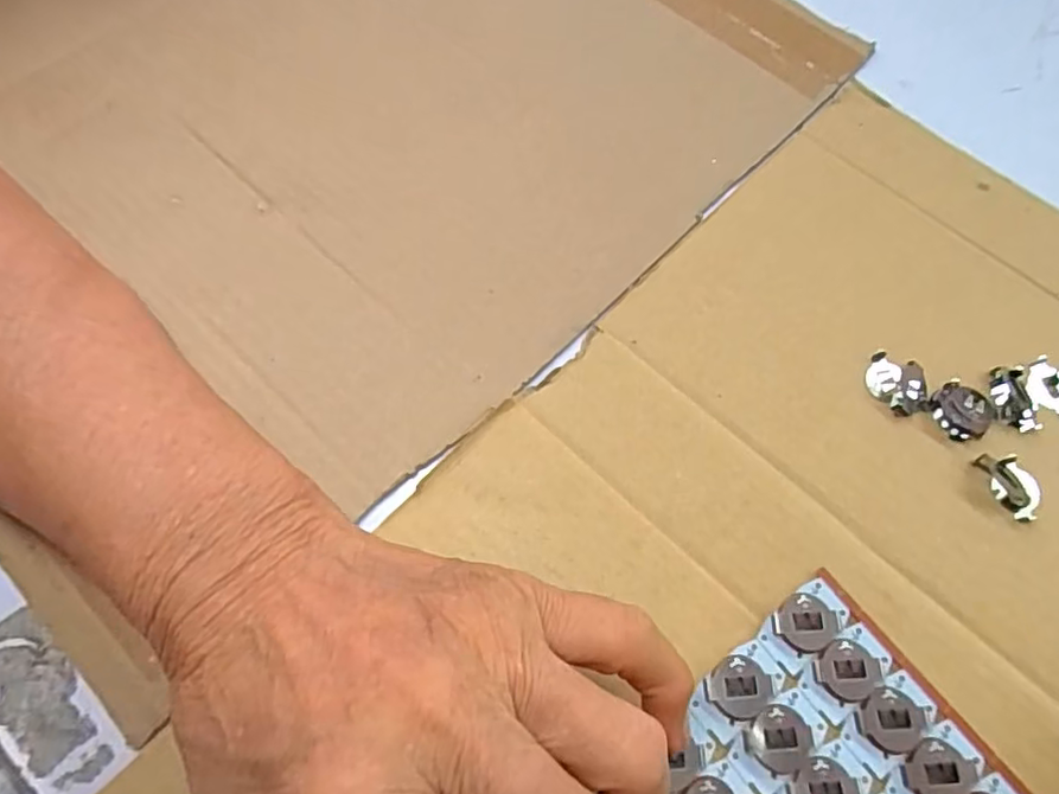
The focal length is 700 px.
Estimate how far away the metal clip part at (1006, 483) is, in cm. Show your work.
Edges: (980, 455), (1034, 518)
Actual span ≈ 3.0 cm
Span in pixels = √((1034 - 980)² + (518 - 455)²) = 83 px
Distance = focal length × actual span / span in pixels = 700 × 3.0 / 83 = 25.3 cm
